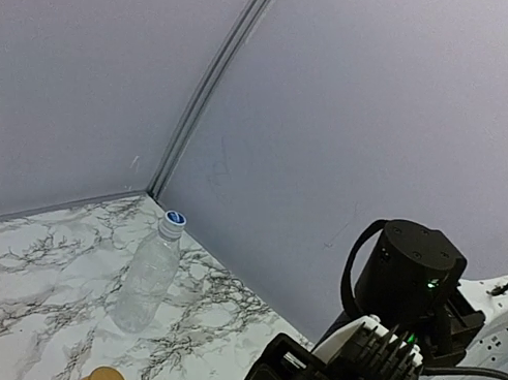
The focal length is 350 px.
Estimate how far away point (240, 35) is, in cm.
72.3
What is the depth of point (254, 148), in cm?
77.7
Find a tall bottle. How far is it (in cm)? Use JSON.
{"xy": [153, 267], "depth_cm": 44.3}
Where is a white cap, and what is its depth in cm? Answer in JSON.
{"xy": [172, 226], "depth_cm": 42.8}
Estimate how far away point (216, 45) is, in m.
0.723
